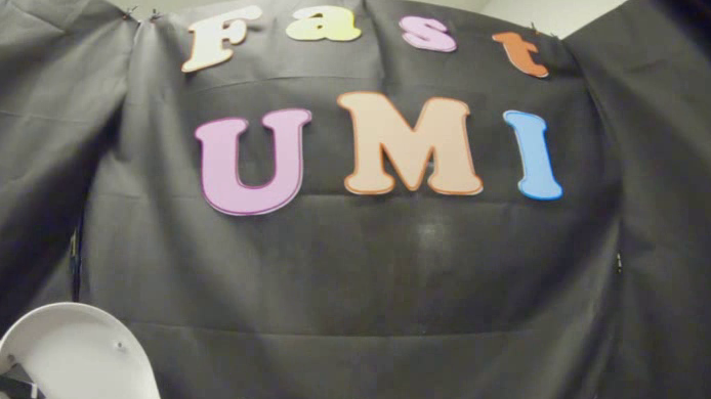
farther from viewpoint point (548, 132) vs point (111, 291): Point (548, 132).
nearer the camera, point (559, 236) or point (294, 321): Point (294, 321).
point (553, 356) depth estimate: 706 mm.
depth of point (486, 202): 789 mm.
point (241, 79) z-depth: 855 mm.
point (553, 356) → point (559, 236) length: 369 mm.
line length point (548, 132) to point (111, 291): 1326 mm.
